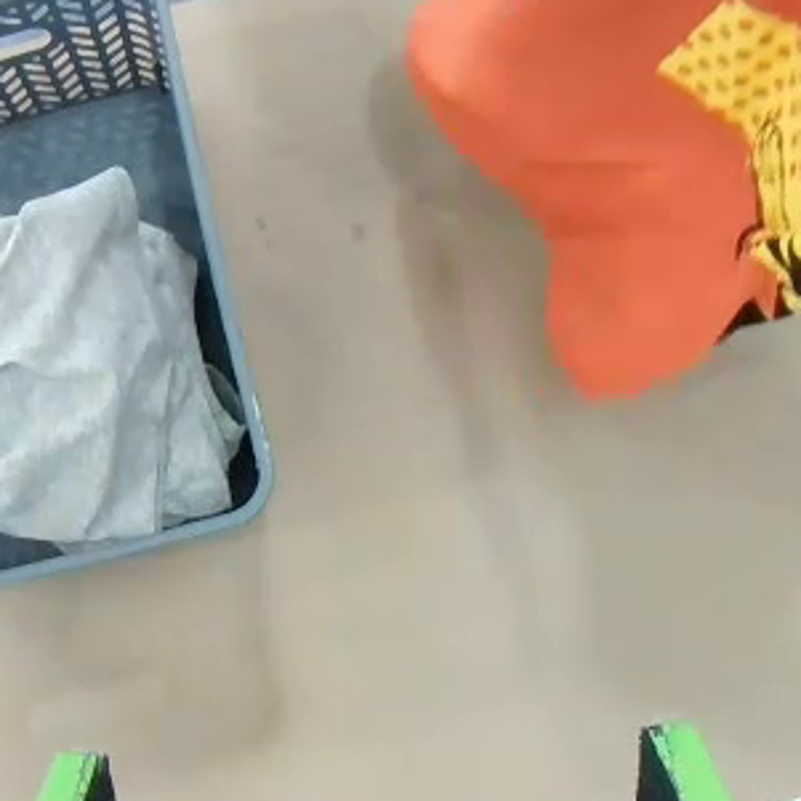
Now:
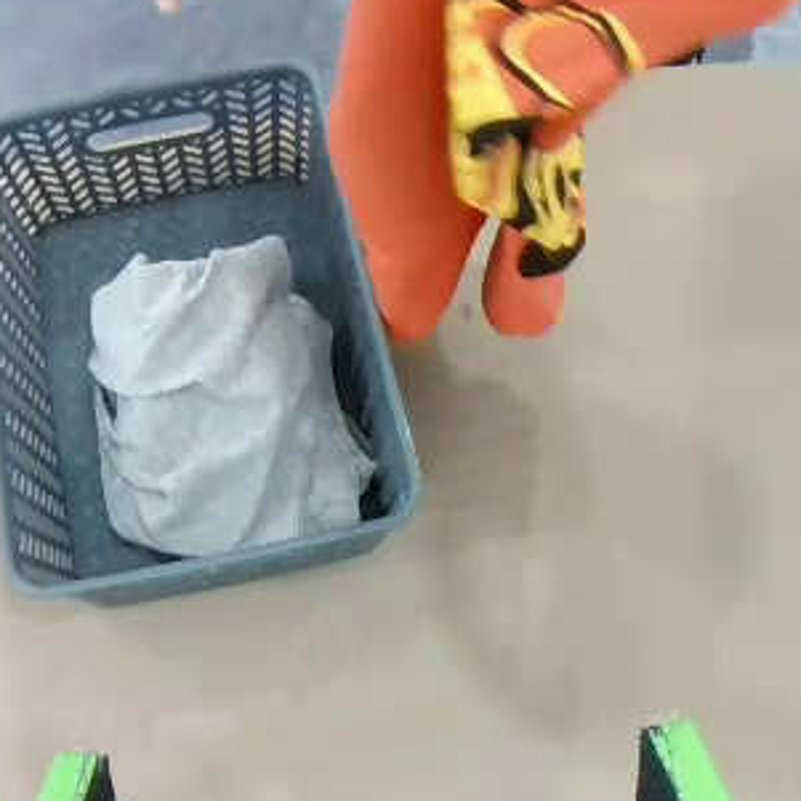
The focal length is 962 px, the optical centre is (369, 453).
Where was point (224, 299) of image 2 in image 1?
[41, 260]
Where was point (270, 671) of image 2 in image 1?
[143, 654]
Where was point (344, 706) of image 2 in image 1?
[224, 691]
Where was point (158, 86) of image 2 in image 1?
out of view
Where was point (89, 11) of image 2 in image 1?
out of view
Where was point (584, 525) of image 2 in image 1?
[492, 481]
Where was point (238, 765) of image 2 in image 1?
[114, 755]
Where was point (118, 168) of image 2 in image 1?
out of view
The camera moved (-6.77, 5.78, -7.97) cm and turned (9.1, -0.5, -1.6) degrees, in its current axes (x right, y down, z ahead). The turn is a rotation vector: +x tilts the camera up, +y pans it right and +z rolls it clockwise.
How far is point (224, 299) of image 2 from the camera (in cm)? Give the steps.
Match in image 1: (41, 260)
Lens distortion: too large to triangulate
Estimated depth ≈ 50.7 cm
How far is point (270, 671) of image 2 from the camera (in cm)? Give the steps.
Match in image 1: (143, 654)
Lens distortion: small
Corrected for the turn = (143, 654) rotated by (-9.1, 0.5, 1.6) degrees = (133, 813)
Disparity in y = 813 - 671 = 142 px
Pixels from centre = 813 - 453 = 360 px
Depth = (focal length × move down - pixels from centre × move ahead) / disparity = (962 × 5.78 - 360 × (-7.97)) / 142 = (5560.36 - (-2869.2)) / 142 = 8429.56 / 142 = 59.4 cm
